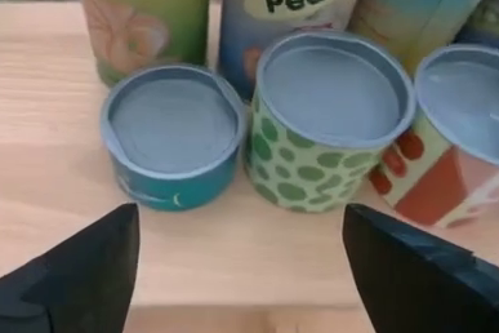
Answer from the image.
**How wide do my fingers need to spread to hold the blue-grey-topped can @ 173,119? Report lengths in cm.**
6.2 centimetres

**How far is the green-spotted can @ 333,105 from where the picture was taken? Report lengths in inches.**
7.0 inches

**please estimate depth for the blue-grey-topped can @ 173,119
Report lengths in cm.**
19.4 centimetres

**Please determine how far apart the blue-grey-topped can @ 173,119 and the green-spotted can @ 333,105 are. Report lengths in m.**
0.071 metres

